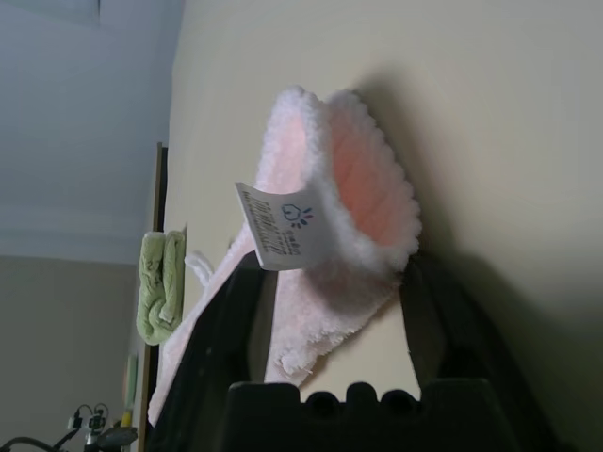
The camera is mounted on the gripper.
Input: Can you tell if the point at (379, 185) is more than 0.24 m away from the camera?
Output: no
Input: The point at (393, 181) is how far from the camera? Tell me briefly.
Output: 0.123 m.
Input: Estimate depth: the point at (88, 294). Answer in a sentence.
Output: I'd say 2.001 m.
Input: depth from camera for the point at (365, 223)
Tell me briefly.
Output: Roughly 0.125 m from the viewpoint.
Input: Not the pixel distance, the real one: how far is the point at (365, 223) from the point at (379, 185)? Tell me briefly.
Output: Approximately 0.014 m.
